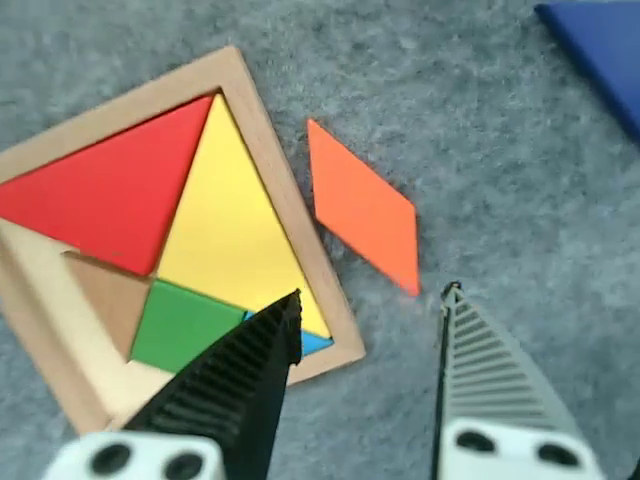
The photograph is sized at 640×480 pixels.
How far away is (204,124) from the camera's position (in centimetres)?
15.1

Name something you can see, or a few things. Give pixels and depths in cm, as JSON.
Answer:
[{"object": "brown triangle", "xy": [111, 301], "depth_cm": 16.7}, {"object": "red triangle", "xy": [111, 195], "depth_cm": 15.6}, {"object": "square wooden tray", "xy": [295, 221], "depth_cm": 15.9}, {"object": "yellow triangle", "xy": [231, 225], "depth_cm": 15.9}, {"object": "green square", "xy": [185, 324], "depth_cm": 16.7}, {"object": "orange parallelogram", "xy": [365, 205], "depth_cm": 16.0}]

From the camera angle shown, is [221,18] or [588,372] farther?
[588,372]

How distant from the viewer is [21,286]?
0.172 metres

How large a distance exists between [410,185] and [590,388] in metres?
0.110

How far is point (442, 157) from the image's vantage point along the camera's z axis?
16.0 cm

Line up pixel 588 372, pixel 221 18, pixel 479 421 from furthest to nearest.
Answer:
pixel 588 372, pixel 221 18, pixel 479 421

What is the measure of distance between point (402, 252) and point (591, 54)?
87mm

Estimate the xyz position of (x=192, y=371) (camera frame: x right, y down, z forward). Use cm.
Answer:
(-2.7, 2.8, 9.6)

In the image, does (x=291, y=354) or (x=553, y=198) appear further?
(x=553, y=198)

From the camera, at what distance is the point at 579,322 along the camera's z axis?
0.174m

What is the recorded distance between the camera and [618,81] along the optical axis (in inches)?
5.70

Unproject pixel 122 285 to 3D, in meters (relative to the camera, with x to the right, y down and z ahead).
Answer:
(-0.071, 0.016, 0.165)

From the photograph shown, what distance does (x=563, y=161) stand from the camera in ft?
0.525

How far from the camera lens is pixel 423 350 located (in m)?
0.178

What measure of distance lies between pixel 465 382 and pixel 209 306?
10.2cm

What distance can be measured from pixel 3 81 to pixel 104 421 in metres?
0.132

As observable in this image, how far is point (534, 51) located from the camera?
15.2cm
